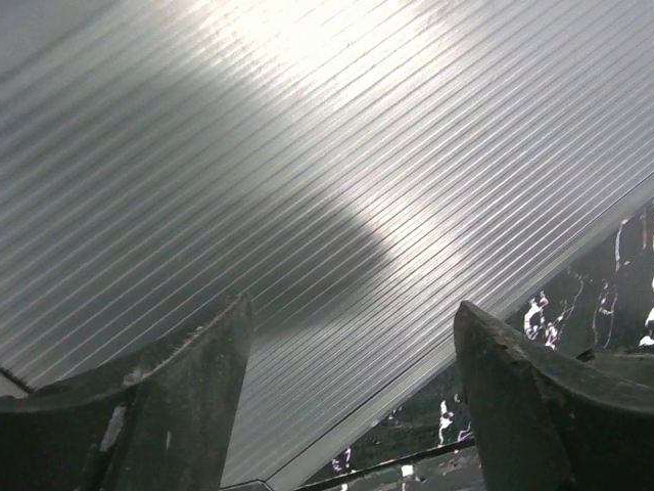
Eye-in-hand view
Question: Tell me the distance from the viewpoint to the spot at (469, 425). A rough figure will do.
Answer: Estimated at 35 cm.

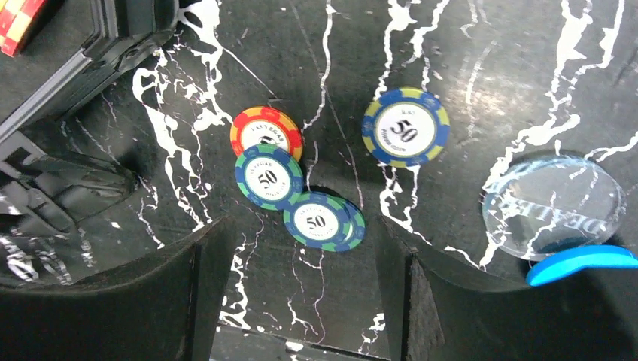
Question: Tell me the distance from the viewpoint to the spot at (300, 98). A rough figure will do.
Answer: Estimated at 16 cm.

